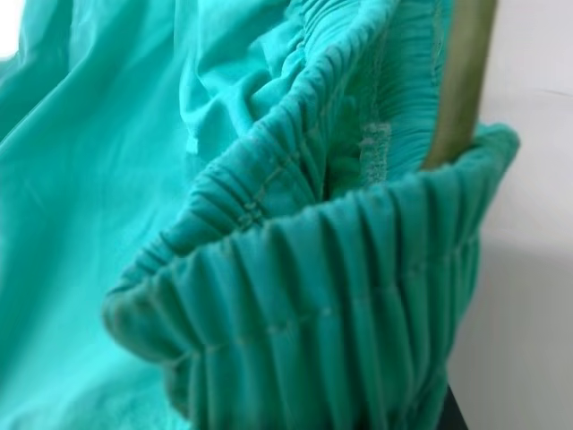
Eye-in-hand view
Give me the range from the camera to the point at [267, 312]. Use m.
0.061 metres
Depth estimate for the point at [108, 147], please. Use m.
0.185 metres
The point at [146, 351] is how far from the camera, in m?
0.063 metres
